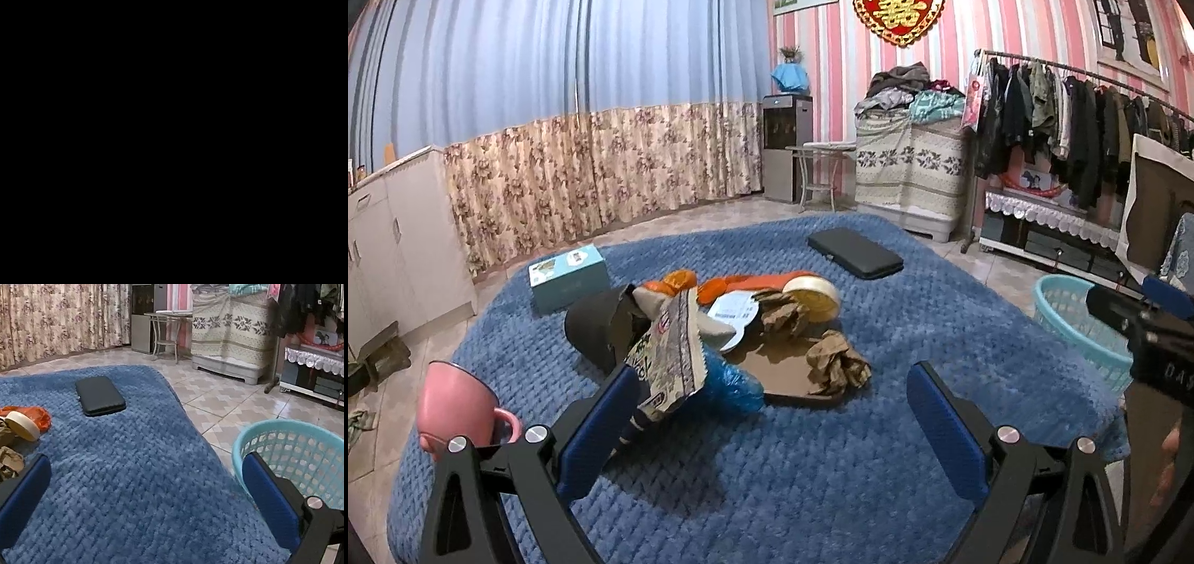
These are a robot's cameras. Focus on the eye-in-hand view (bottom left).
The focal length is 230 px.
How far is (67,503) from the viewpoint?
235mm

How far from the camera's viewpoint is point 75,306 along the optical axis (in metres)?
2.365

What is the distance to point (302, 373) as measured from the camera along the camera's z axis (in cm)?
178.9

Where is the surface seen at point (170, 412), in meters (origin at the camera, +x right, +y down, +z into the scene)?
(-0.004, -0.022, 0.430)

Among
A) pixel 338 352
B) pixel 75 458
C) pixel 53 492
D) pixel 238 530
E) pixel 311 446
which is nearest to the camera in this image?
pixel 238 530

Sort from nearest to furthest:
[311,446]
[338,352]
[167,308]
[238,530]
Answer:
[238,530] → [311,446] → [338,352] → [167,308]

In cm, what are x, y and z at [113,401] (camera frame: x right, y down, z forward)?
(-11.1, -4.1, 43.2)

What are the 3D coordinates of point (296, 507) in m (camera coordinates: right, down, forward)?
(0.046, 0.032, 0.072)

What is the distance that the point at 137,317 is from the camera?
281.0cm

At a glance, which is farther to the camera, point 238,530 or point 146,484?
point 146,484

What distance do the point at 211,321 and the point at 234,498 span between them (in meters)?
2.084

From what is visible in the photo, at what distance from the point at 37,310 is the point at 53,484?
2592 millimetres

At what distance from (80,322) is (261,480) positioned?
9.768ft

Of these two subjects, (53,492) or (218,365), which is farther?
(218,365)

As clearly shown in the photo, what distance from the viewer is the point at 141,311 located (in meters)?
2.776

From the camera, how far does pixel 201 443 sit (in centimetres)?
36.4

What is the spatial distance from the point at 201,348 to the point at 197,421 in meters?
1.076

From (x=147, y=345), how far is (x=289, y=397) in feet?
6.210

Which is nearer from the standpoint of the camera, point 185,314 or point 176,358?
point 185,314

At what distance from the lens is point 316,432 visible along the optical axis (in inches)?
15.38

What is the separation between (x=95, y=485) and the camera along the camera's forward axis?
0.867 ft

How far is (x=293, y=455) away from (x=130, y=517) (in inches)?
13.80

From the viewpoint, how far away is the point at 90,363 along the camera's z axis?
8.038 ft
